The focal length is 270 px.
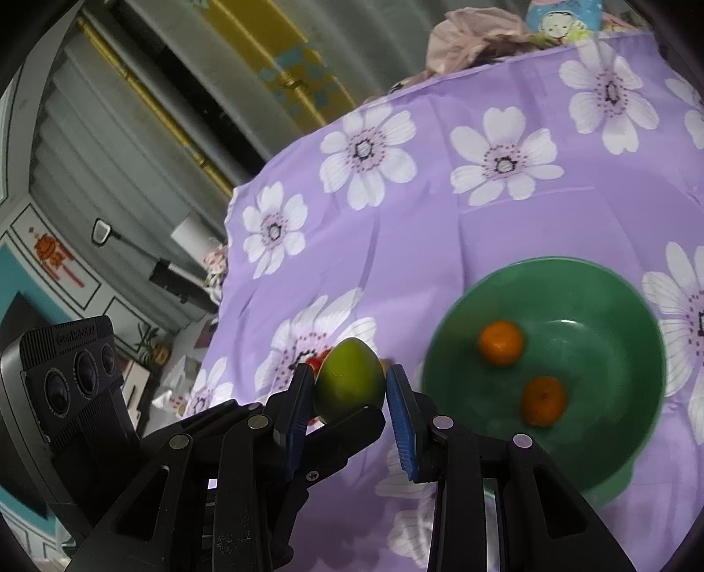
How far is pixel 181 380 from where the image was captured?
2.877 ft

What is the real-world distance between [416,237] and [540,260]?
248mm

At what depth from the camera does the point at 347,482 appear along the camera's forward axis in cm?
24.1

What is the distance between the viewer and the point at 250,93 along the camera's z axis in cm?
76.5

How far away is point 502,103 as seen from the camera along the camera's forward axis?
35.0 centimetres

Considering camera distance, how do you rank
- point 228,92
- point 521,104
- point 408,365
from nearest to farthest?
point 408,365, point 521,104, point 228,92

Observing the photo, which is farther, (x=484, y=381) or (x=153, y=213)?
(x=153, y=213)

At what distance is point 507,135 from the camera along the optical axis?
1.292 ft

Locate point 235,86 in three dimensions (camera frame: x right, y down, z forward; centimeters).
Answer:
(-44.1, -82.2, 72.4)

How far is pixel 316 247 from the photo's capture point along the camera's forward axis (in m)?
0.62

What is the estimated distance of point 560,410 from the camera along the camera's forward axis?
15.5 cm

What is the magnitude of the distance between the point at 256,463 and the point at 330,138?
0.65 meters

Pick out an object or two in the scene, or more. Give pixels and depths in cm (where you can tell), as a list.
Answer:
- green mango (350, 383): 11.0 cm
- green bowl (616, 317)

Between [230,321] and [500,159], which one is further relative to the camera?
[230,321]

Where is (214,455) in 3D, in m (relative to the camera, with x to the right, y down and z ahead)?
(-0.041, 0.046, 0.064)

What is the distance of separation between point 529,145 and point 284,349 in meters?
0.60

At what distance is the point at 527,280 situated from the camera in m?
0.21

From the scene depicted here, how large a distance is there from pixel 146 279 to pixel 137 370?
724 mm
